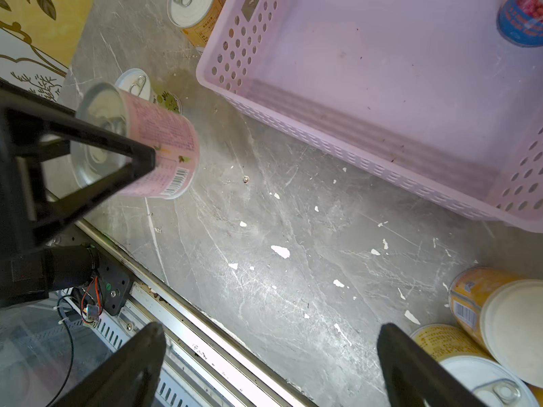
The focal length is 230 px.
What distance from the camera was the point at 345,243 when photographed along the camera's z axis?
0.894 ft

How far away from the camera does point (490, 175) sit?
0.237m

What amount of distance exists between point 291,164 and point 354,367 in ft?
0.764

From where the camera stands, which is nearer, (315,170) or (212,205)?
(315,170)

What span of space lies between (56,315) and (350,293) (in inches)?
17.77

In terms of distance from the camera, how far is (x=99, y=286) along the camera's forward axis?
354 millimetres

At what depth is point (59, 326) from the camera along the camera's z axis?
1.152ft

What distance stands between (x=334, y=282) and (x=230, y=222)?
15.3 centimetres

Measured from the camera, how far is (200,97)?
0.353 meters

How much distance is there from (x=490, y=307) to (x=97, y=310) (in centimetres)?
47.1

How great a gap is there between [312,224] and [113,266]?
0.315 m

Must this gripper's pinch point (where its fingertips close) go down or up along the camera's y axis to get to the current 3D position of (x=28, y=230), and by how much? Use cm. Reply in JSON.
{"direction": "up", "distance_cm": 3.9}

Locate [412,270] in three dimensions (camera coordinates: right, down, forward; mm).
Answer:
(151, 67, 250)

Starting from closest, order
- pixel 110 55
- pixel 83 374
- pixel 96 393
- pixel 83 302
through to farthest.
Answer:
pixel 96 393, pixel 83 374, pixel 83 302, pixel 110 55

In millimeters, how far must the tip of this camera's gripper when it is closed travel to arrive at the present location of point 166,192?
145

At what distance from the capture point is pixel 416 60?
0.268 meters

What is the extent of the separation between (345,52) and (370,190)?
0.167 metres

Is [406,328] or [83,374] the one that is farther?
[83,374]

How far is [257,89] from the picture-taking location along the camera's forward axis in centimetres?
32.5

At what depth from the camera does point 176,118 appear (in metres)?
0.194

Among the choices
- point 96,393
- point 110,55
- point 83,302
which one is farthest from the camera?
point 110,55

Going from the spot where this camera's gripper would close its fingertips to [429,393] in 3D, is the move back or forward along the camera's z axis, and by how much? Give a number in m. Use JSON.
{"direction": "back", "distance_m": 0.028}

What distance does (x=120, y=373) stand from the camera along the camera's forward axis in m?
0.071

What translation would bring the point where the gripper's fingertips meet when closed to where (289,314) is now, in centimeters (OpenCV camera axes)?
(2.4, 7.8, 18.8)

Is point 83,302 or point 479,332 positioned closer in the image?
point 479,332

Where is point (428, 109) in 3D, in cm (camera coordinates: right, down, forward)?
(17.4, -9.7, 26.0)

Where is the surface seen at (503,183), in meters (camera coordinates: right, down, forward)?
(0.223, -0.018, 0.226)
